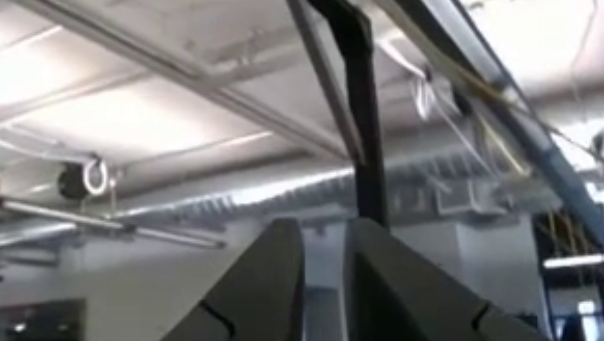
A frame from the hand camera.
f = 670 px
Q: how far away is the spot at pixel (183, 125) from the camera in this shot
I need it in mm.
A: ~4709 millimeters.
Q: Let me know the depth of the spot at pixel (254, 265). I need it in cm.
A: ~8.7 centimeters.
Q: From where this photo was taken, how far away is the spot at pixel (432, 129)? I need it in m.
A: ~4.944 meters.
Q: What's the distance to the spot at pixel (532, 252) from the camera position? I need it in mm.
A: ~5561 millimeters.
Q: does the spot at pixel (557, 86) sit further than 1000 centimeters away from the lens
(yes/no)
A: No.
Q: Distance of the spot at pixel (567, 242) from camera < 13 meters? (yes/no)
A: Yes.
